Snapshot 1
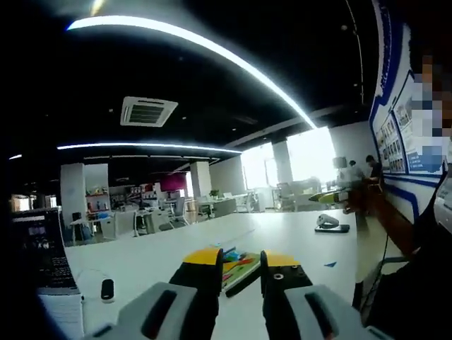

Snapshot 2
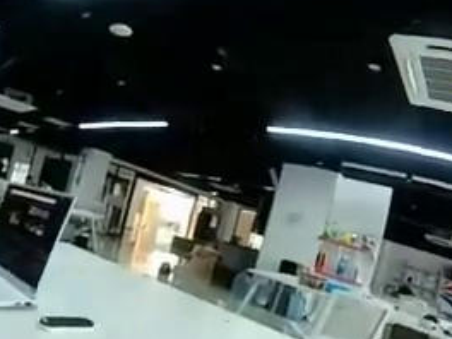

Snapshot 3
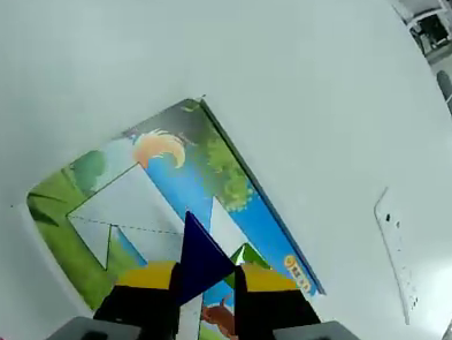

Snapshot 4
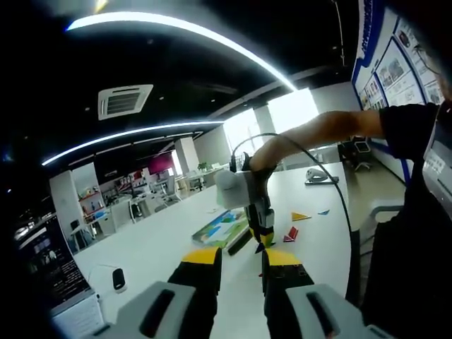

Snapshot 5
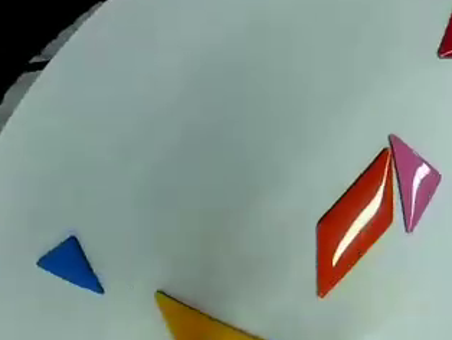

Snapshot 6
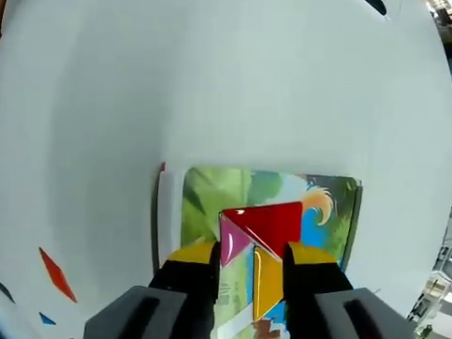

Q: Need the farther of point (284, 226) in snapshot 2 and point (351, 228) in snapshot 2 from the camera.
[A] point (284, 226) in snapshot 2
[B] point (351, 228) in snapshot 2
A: A
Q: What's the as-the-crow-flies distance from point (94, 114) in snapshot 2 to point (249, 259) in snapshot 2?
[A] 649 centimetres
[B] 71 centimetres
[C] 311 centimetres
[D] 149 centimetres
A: C
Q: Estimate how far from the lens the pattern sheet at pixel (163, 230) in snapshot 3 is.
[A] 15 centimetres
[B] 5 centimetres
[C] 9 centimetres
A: A
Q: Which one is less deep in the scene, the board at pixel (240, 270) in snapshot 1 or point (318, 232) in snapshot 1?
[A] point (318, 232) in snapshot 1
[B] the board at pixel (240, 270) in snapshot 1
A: B
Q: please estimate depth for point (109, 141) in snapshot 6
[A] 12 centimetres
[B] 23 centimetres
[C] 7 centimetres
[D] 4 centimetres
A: A
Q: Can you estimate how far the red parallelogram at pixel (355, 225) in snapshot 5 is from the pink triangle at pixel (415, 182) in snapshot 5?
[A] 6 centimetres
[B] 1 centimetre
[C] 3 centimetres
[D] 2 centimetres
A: C
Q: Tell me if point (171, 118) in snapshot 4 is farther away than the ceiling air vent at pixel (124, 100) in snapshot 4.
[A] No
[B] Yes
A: B
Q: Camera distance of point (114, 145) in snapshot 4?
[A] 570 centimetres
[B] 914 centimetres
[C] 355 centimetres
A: C
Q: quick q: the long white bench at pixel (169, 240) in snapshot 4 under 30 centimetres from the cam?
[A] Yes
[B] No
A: B
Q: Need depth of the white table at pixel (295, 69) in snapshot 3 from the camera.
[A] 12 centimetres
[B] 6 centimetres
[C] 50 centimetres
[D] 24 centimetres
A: D
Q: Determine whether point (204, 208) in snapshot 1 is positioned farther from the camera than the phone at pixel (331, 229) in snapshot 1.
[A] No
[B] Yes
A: B
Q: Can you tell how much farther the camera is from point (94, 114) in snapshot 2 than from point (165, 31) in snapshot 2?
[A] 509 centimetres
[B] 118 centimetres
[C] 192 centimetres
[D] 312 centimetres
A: C
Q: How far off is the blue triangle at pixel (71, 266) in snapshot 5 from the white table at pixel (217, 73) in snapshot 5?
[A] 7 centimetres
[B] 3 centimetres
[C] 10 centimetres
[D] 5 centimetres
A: C
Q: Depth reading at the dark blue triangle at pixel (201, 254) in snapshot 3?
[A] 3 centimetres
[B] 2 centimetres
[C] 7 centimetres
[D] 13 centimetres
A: D
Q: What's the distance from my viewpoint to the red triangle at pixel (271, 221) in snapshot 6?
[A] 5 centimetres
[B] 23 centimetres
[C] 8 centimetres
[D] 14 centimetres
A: D
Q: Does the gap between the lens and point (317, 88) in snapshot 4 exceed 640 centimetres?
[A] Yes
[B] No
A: B
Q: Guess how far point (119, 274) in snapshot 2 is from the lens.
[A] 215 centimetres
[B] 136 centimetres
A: B
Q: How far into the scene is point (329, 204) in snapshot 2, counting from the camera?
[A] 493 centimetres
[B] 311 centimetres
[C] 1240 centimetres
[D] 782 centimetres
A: A
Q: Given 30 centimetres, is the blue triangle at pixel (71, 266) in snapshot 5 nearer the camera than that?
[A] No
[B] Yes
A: B
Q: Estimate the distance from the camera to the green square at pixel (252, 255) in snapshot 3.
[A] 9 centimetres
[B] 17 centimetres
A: B
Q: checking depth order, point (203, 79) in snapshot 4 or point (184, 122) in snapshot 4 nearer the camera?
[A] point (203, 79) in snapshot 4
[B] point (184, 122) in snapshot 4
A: A
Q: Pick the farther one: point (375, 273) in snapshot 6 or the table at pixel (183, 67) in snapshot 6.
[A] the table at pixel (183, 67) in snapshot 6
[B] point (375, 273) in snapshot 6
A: B
